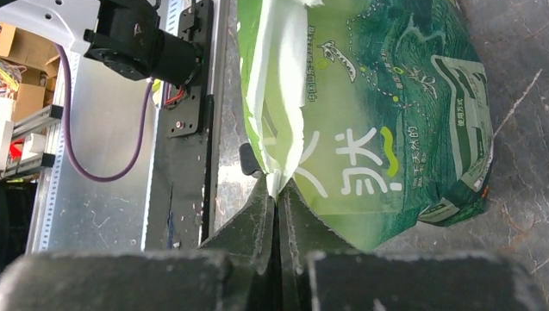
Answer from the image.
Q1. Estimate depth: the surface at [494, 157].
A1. That's 262 millimetres.

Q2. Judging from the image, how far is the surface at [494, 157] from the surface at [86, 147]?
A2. The distance is about 683 millimetres.

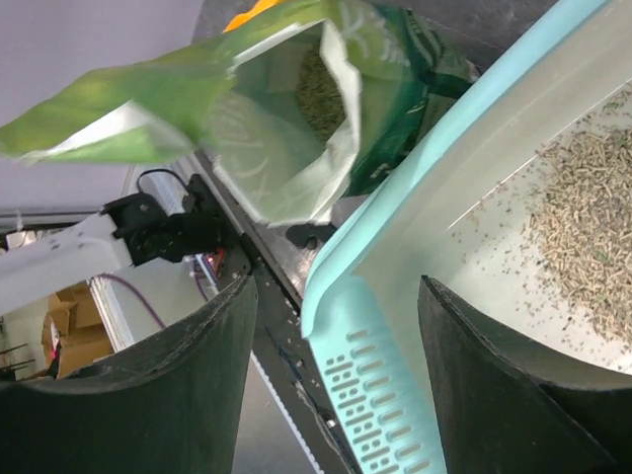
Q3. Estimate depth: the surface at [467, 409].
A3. That's 91 millimetres.

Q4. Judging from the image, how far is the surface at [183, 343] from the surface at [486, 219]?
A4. The distance is about 319 millimetres.

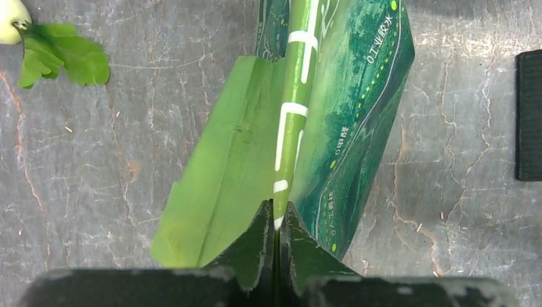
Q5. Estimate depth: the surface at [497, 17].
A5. That's 264 millimetres.

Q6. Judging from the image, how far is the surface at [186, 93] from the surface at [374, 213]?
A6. The distance is about 211 millimetres.

